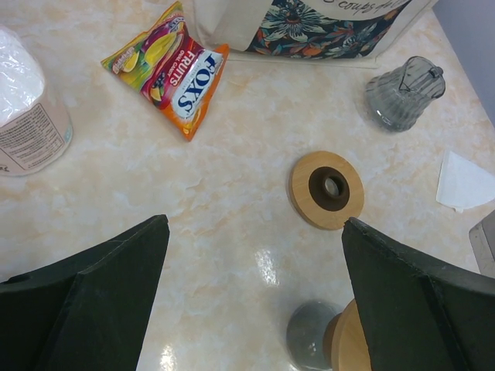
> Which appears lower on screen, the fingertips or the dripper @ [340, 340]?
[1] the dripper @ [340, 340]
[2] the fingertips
1
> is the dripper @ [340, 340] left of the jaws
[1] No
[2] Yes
1
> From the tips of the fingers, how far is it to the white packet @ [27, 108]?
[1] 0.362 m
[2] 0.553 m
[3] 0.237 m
3
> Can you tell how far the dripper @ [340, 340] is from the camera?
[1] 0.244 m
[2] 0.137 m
1
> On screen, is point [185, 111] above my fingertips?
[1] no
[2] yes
2
